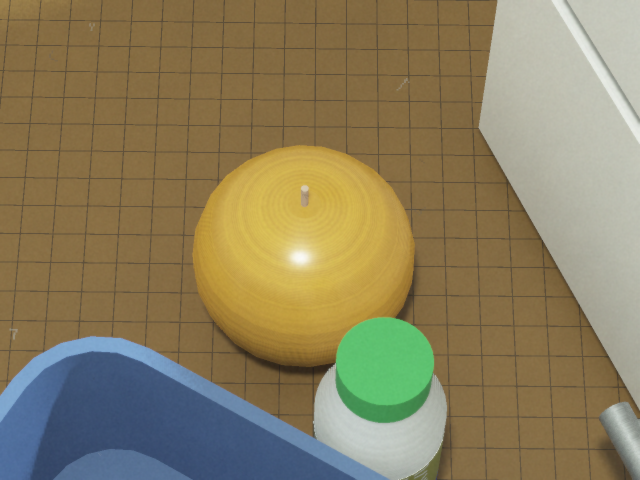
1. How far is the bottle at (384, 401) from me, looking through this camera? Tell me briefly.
Close to 620 mm.
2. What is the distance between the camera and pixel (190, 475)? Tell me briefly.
Somewhere near 720 mm.
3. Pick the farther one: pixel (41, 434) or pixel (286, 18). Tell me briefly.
Farther: pixel (286, 18)
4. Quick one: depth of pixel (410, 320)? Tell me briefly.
About 758 mm from the camera.
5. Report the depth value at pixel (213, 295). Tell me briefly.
About 709 mm from the camera.
